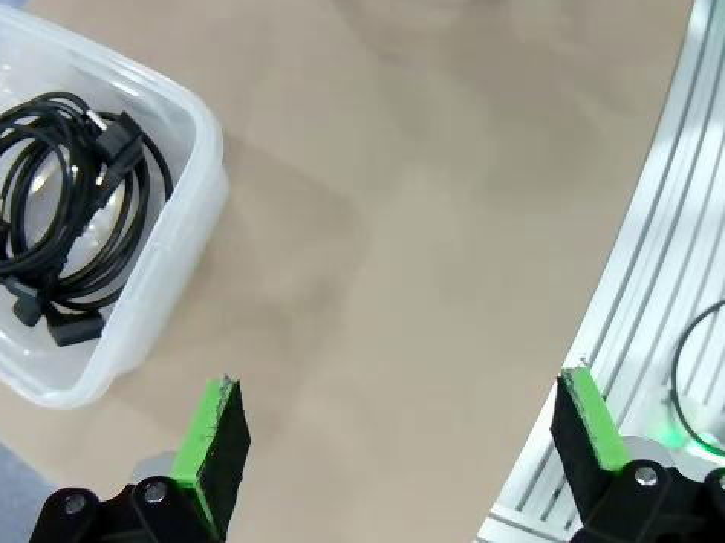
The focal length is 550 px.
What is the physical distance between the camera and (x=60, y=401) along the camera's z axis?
0.929ft

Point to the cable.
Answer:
(48, 216)

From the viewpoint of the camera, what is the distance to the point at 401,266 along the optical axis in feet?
1.313

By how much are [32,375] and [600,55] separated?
1.581ft

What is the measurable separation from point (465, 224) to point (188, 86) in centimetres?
24.9

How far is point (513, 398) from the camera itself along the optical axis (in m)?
0.386

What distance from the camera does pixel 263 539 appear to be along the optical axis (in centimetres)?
38.3

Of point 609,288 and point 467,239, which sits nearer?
point 467,239

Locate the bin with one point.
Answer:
(190, 240)

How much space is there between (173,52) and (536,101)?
304 mm

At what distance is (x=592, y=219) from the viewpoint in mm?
397

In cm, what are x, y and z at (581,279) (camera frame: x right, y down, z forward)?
(16.4, 0.7, 39.3)

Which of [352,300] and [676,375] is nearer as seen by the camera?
[352,300]

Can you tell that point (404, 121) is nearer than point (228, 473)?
No

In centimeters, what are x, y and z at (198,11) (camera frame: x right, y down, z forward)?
(-14.6, -22.3, 43.2)

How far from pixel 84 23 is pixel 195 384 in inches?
13.51

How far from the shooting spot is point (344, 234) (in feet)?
1.327

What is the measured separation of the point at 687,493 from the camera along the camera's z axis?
9.1 cm

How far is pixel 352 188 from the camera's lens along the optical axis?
0.408 metres
